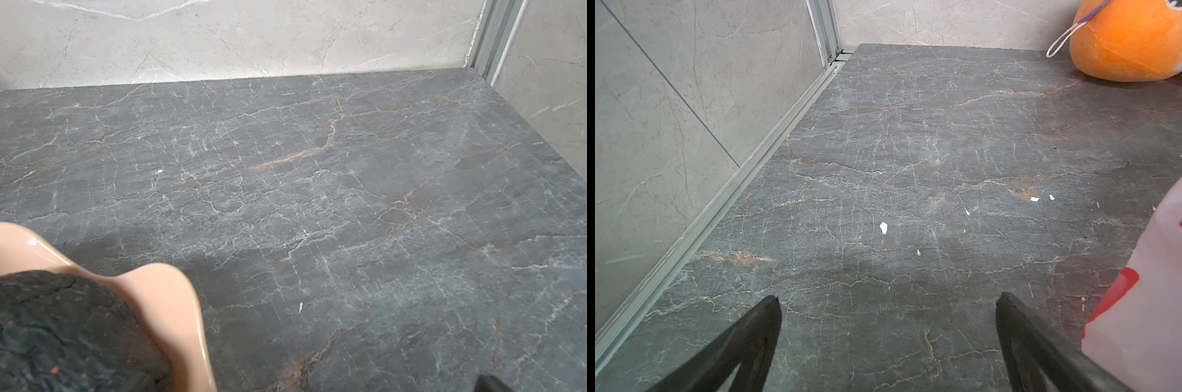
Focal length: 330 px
Work out how far left or right the avocado seen at (37, 359) is from the claw.
(A) 9 cm left
(B) 9 cm right
Answer:
(A)
